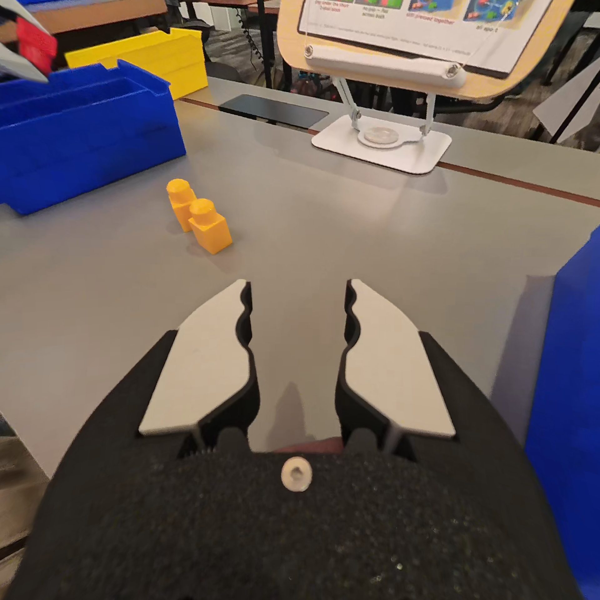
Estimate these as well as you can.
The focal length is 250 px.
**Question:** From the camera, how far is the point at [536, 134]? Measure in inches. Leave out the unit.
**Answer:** 70.9

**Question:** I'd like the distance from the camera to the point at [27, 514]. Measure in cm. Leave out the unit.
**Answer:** 21.5

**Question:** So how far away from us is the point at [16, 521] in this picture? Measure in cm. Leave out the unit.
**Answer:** 20.8

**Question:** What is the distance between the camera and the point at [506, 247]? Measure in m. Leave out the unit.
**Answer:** 0.306

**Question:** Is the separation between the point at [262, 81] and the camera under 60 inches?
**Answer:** no

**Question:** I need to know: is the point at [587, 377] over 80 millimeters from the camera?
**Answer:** yes

